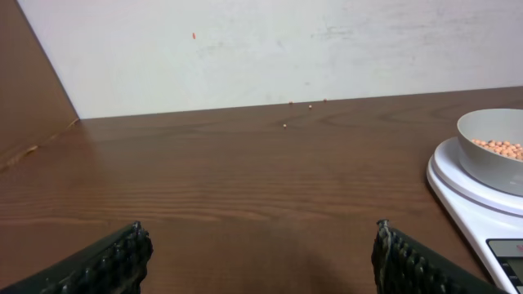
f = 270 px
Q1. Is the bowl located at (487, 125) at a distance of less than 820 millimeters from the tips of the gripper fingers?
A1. Yes.

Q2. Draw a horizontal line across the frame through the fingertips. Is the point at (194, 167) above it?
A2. Yes.

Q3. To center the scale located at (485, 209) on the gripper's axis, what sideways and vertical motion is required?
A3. Go 223 millimeters right and 99 millimeters down.

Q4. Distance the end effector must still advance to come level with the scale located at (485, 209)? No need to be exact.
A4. Around 139 millimeters to go.

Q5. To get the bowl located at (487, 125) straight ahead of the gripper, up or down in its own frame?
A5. It's down in the gripper's frame.

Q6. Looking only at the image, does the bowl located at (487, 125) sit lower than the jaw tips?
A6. No.

